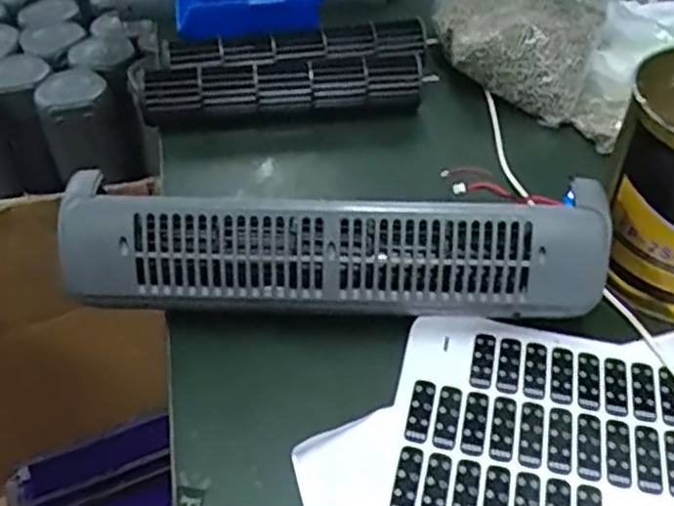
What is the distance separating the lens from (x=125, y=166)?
845 millimetres

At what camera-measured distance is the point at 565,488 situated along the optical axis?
35.7cm

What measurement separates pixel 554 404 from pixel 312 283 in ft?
0.49

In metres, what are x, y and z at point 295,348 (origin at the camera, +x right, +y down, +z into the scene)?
(-0.024, 0.054, 0.404)

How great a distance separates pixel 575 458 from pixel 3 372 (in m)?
0.77

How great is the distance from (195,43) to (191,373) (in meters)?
0.30

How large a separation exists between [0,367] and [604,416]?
0.76 m

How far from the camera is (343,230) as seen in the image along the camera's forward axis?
15.54 inches

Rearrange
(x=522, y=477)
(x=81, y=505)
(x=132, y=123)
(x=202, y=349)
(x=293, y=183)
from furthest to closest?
(x=81, y=505) → (x=132, y=123) → (x=293, y=183) → (x=202, y=349) → (x=522, y=477)

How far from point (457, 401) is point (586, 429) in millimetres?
69

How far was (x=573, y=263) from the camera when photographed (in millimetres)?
395

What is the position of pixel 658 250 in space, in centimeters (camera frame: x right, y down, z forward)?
(18.5, -0.1, 40.9)

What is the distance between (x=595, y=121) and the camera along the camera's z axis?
57.5 centimetres

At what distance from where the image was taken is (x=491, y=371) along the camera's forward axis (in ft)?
1.34

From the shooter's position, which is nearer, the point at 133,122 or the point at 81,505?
the point at 133,122

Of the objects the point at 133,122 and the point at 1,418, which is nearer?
the point at 133,122

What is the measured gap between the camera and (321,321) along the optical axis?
1.354ft

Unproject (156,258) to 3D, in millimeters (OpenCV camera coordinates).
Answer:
(-101, 3, 399)

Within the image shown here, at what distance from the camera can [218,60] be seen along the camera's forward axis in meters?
0.57

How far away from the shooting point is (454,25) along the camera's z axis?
615mm

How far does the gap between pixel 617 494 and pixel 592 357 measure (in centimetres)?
8.4

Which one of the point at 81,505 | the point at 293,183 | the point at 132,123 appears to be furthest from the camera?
the point at 81,505
